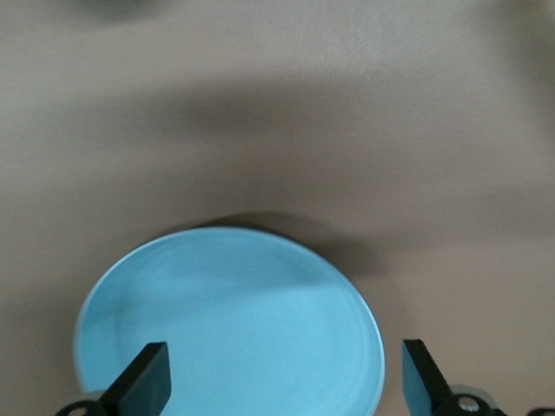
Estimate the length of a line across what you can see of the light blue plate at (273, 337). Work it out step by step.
True size ≈ 20.0 cm
Edge pixels: (76, 336), (379, 336)
Size in the image = 379 − 76 = 303 px
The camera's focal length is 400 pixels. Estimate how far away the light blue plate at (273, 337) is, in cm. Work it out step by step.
Distance from the camera = focal length × true size ÷ size in the image = 400 × 20.0 ÷ 303 = 26.4 cm
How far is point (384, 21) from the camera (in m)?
0.214
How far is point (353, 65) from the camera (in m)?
0.221
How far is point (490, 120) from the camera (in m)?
0.230
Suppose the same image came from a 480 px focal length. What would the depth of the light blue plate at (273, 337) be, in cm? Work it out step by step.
Distance from the camera = focal length × true size ÷ size in the image = 480 × 20.0 ÷ 303 = 31.7 cm
